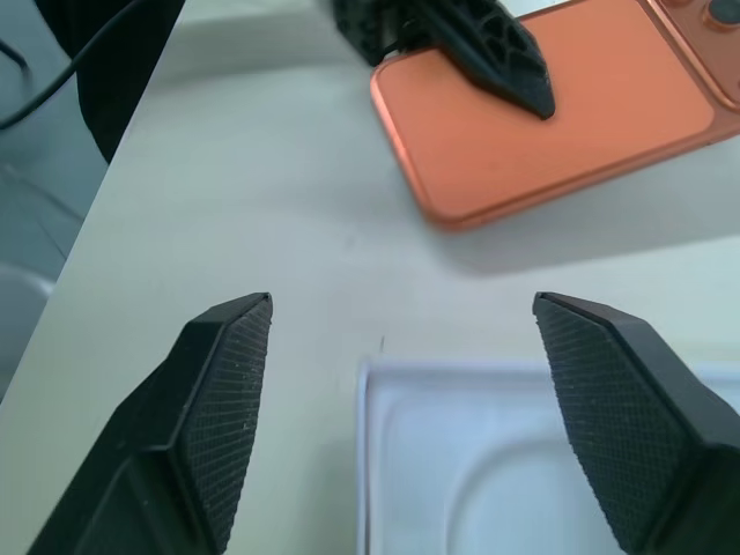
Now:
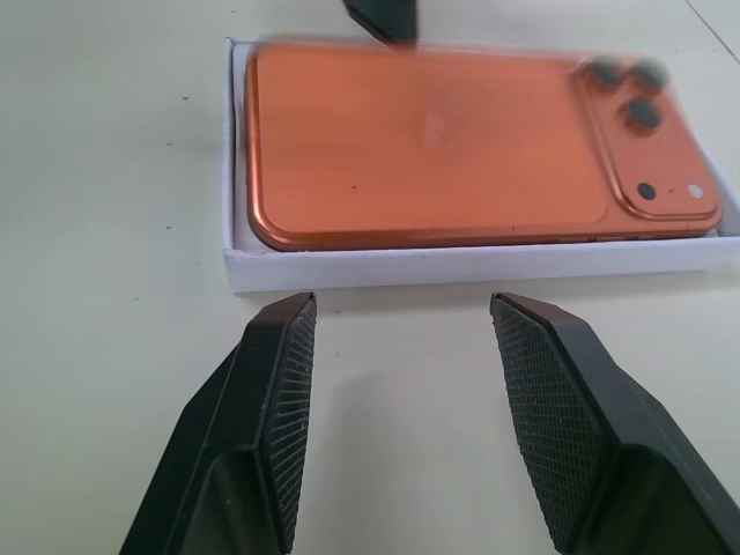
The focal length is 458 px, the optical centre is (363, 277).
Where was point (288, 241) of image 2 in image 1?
moved
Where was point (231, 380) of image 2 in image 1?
on the gripper
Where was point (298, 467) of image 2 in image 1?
on the gripper
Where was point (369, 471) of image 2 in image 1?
out of view
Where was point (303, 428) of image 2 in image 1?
on the gripper
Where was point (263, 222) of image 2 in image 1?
moved
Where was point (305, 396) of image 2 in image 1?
on the gripper
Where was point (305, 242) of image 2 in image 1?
moved
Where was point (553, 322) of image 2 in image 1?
on the gripper
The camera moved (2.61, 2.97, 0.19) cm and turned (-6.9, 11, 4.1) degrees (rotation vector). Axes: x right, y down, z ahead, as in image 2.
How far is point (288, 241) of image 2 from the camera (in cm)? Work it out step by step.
Same point in image 1: it moved, so can't triangulate
Depth ≈ 12.9 cm
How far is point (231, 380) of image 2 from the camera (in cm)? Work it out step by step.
Same point in image 1: it moves with the camera, so can't triangulate
Depth ≈ 6.6 cm
